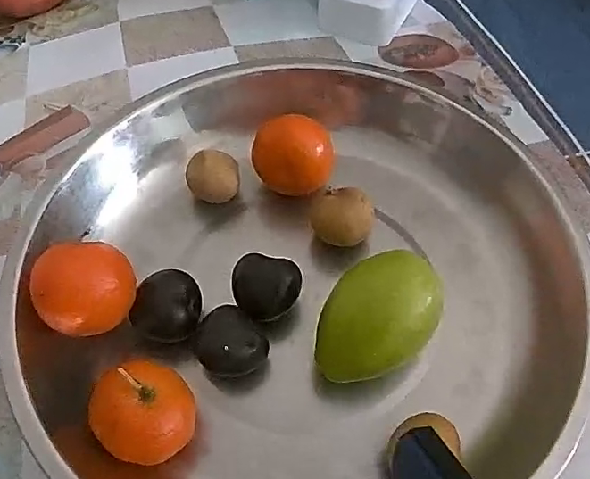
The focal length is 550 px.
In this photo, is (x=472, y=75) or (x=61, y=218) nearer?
(x=61, y=218)

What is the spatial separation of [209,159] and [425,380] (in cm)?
13.2

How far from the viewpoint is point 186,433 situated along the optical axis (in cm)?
17.4

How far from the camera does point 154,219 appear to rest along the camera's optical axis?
0.816 ft

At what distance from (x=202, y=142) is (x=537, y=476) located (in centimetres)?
20.9

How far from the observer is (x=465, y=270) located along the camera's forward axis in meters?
0.234

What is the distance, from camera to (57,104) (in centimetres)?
30.1

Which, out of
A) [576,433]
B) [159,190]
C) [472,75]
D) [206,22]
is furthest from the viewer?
[206,22]

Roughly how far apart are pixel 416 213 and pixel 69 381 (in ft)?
0.551

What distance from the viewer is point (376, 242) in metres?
0.244

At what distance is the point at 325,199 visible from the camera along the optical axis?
0.231 metres

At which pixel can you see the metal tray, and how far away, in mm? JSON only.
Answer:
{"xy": [574, 312], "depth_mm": 193}

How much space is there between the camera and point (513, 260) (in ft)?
0.753

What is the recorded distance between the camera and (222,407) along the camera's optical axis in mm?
198

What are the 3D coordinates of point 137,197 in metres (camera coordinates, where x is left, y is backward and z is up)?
(0.074, -0.250, 0.020)

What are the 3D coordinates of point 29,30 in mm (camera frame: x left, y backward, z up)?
(192, -356, 163)

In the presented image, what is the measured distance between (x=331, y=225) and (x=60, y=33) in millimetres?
259

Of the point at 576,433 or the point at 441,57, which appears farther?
the point at 441,57
